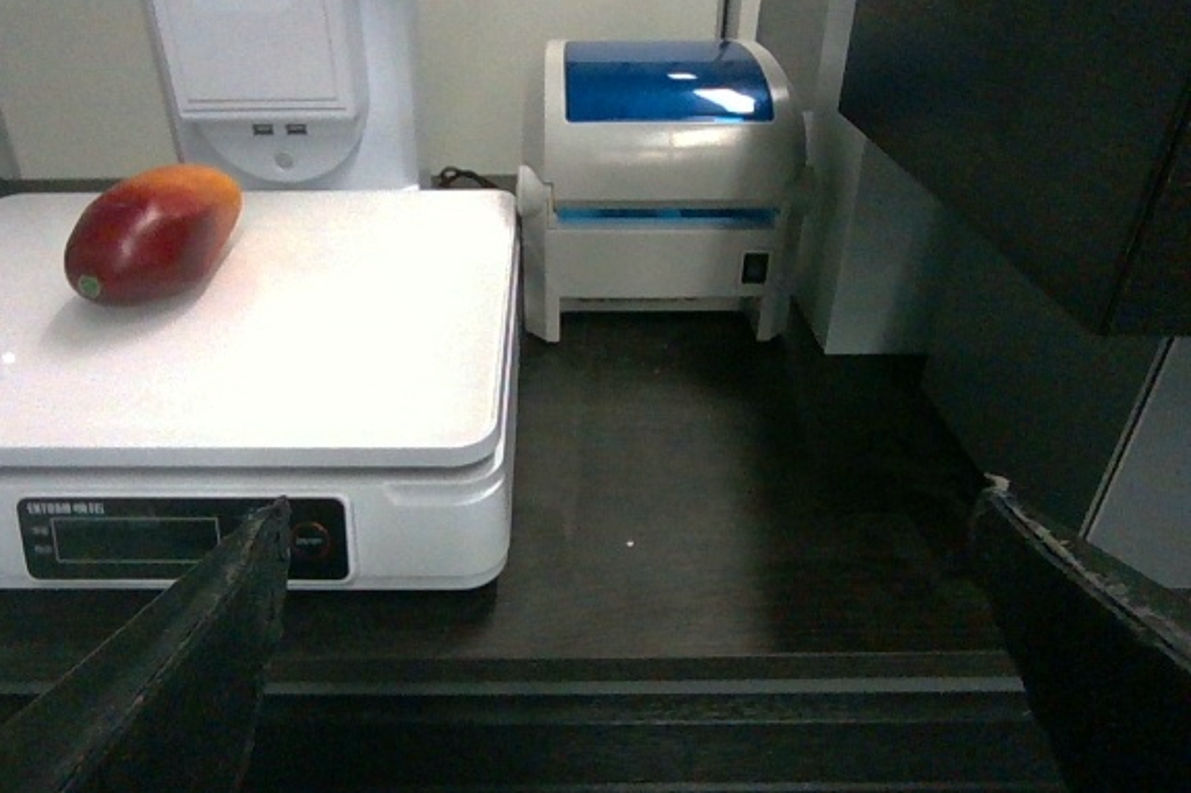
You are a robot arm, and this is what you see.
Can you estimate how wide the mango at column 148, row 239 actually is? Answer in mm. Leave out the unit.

63

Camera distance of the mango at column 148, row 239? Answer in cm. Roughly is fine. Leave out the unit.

39

